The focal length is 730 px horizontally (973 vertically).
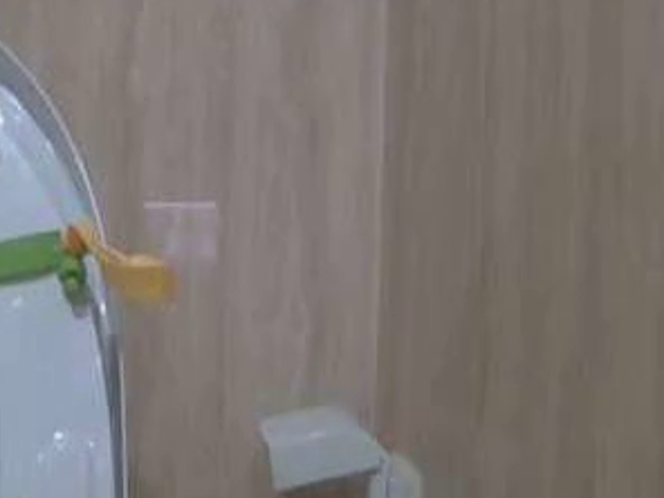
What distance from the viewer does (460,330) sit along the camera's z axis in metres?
0.708

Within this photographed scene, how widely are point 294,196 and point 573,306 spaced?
370mm

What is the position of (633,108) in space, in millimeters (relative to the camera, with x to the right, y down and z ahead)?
(178, -62, 490)

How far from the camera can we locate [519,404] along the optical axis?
23.55 inches

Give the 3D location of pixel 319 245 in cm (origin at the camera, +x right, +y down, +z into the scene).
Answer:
(-1.7, -0.2, 83.6)

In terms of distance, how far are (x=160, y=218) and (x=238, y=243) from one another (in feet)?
0.297

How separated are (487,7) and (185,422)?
432mm

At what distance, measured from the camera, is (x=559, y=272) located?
1.823ft

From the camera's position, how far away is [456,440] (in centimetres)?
70.3

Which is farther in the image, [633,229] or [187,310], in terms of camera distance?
[187,310]

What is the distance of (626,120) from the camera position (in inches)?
19.56

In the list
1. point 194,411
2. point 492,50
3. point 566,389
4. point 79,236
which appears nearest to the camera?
point 79,236

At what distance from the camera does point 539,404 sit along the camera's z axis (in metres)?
0.570

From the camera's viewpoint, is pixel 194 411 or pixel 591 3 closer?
pixel 591 3

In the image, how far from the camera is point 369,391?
2.729 ft

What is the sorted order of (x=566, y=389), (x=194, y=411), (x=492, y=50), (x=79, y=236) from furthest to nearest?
(x=194, y=411) → (x=492, y=50) → (x=566, y=389) → (x=79, y=236)

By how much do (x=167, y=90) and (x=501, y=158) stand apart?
37.1 cm

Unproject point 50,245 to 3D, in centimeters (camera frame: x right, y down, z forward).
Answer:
(-20.0, -0.3, 49.7)

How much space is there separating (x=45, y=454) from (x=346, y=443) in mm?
314

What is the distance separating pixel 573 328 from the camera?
53.6cm

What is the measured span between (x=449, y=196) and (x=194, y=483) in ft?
1.150

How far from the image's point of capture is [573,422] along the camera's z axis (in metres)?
0.529
